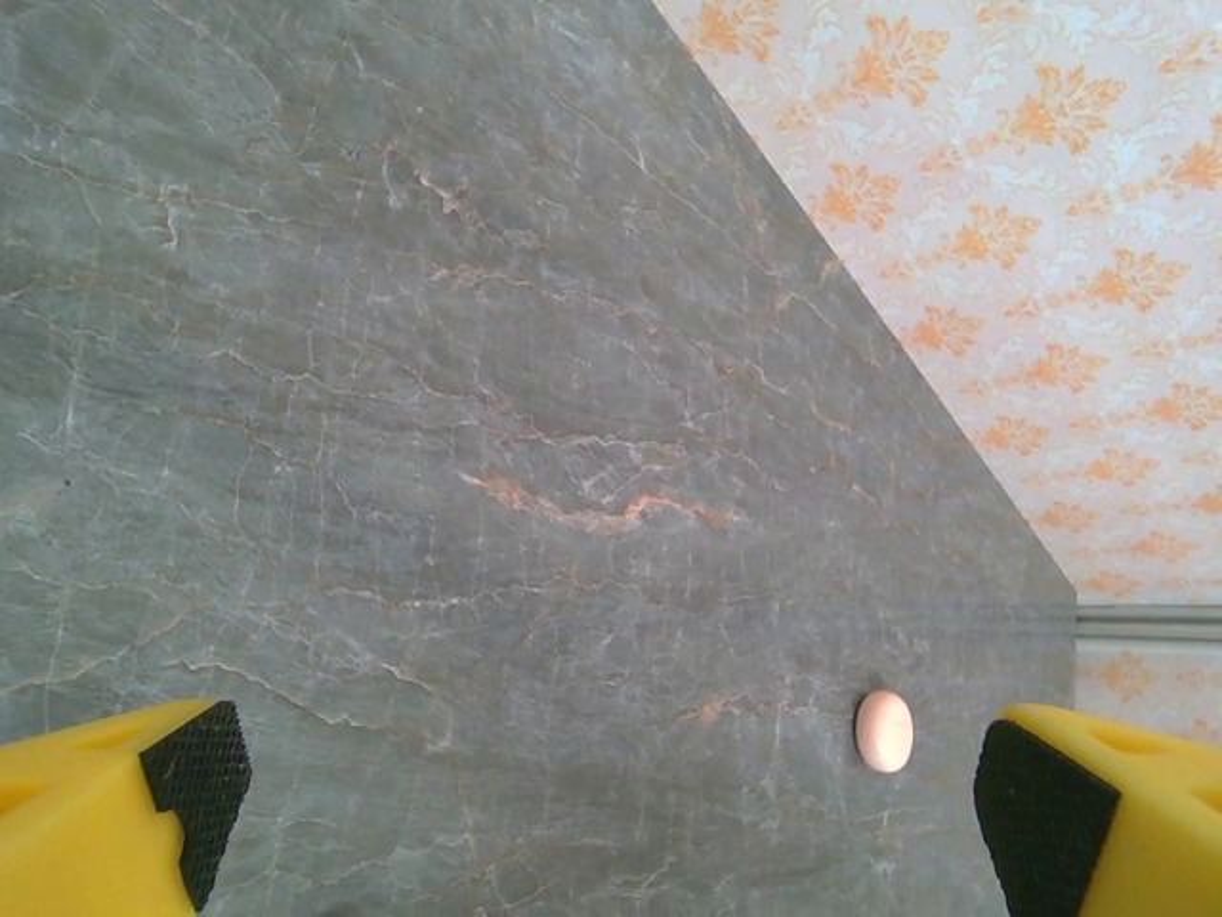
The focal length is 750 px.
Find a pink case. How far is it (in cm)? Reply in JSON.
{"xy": [883, 732], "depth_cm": 46.8}
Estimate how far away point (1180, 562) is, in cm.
73.1
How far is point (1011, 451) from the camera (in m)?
0.67
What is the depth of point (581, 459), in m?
0.35
